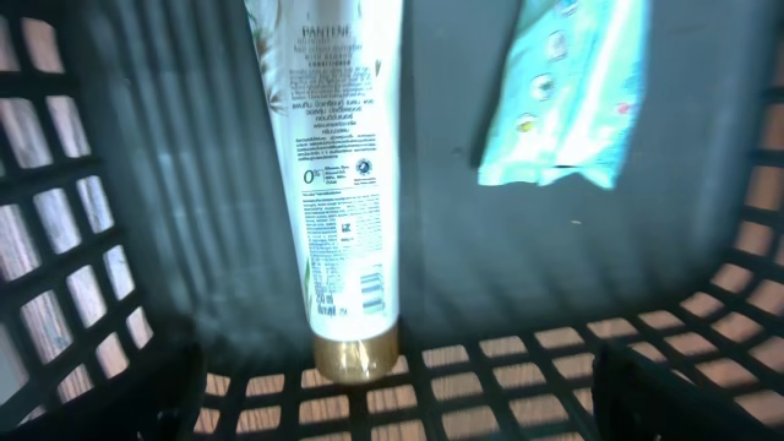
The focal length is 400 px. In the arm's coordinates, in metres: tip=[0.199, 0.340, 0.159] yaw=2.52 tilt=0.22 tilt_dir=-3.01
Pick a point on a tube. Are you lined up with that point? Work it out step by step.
Tube: pixel (327, 41)
Where the gripper would land: (358, 229)
Gap right in the image ≈ -0.012 m
Gap up in the image ≈ 0.085 m
Image right, in the arm's axes = (cos(yaw), sin(yaw)) = (cos(2.52), sin(2.52)) = (-0.813, 0.582)
Image up, in the arm's axes = (-sin(yaw), cos(yaw)) = (-0.582, -0.813)
Move = gap right * image right + gap up * image up = -0.012 * (-0.813, 0.582) + 0.085 * (-0.582, -0.813) = (-0.040, -0.076) m
New position = tip + move = (0.199, 0.340) + (-0.040, -0.076) = (0.159, 0.264) m
Distance to move = sqrt((-0.040)^2 + (-0.076)^2) = 0.086 m
Lined up (within 0.02 m)? 0.086 >= 0.02, so no
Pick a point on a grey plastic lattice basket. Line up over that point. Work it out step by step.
Grey plastic lattice basket: pixel (551, 270)
Where the gripper would land: (358, 229)
Gap right in the image ≈ 0.128 m
Gap up in the image ≈ -0.045 m
Image right, in the arm's axes = (cos(yaw), sin(yaw)) = (cos(2.52), sin(2.52)) = (-0.813, 0.582)
Image up, in the arm's axes = (-sin(yaw), cos(yaw)) = (-0.582, -0.813)
Move = gap right * image right + gap up * image up = 0.128 * (-0.813, 0.582) + (-0.045) * (-0.582, -0.813) = (-0.078, 0.111) m
New position = tip + move = (0.199, 0.340) + (-0.078, 0.111) = (0.121, 0.451) m
Distance to move = sqrt((-0.078)^2 + 0.111^2) = 0.136 m
Already lined up (within 0.02 m)? 0.136 >= 0.02, so no
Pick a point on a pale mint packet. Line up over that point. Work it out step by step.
Pale mint packet: pixel (572, 90)
Where the gripper would land: (358, 229)
Gap right in the image ≈ 0.102 m
Gap up in the image ≈ 0.066 m
Image right, in the arm's axes = (cos(yaw), sin(yaw)) = (cos(2.52), sin(2.52)) = (-0.813, 0.582)
Image up, in the arm's axes = (-sin(yaw), cos(yaw)) = (-0.582, -0.813)
Move = gap right * image right + gap up * image up = 0.102 * (-0.813, 0.582) + 0.066 * (-0.582, -0.813) = (-0.121, 0.006) m
New position = tip + move = (0.199, 0.340) + (-0.121, 0.006) = (0.078, 0.346) m
Distance to move = sqrt((-0.121)^2 + 0.006^2) = 0.121 m
Already lined up (within 0.02 m)? 0.121 >= 0.02, so no
